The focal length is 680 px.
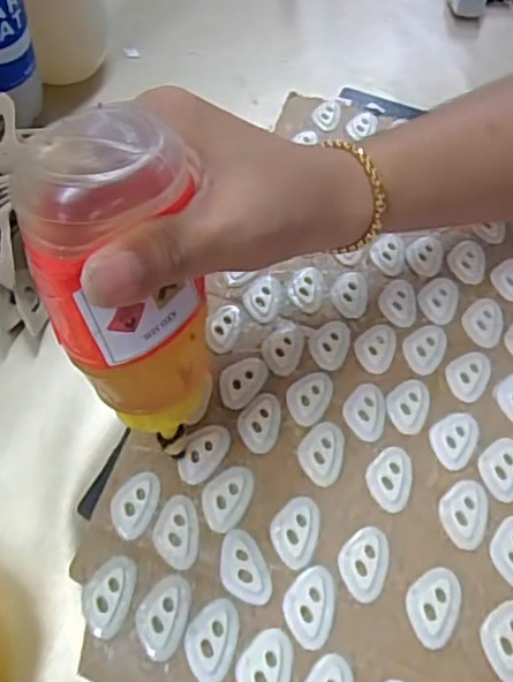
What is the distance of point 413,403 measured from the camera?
1.017 feet

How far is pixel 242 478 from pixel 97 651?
8.0 centimetres

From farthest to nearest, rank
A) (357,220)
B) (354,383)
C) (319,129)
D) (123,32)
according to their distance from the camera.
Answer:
(123,32)
(319,129)
(354,383)
(357,220)

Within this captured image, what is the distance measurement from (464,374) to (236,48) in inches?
11.64

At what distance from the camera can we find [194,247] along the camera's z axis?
196 millimetres

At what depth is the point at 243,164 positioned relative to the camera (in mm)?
218

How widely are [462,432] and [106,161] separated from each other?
197mm

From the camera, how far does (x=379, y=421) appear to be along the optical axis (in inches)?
11.94

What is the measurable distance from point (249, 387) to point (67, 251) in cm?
14.5

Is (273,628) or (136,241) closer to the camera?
(136,241)

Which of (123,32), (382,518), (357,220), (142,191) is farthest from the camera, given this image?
(123,32)

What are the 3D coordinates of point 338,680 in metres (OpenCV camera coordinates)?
(0.026, 0.111, 0.255)

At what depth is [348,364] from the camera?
1.048ft

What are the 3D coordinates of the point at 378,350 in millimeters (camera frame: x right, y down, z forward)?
(54, 2, 321)

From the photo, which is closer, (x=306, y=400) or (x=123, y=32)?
(x=306, y=400)

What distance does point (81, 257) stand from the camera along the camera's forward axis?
17.8cm

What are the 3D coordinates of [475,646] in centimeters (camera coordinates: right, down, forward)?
(7.3, 10.2, 26.6)

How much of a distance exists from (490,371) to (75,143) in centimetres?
21.7

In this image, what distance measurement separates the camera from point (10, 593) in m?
0.282

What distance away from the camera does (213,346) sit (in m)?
0.315

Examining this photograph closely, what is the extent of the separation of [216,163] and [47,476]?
0.558 feet

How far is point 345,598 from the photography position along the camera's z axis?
0.880 ft

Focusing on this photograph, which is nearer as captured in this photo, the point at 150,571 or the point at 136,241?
the point at 136,241
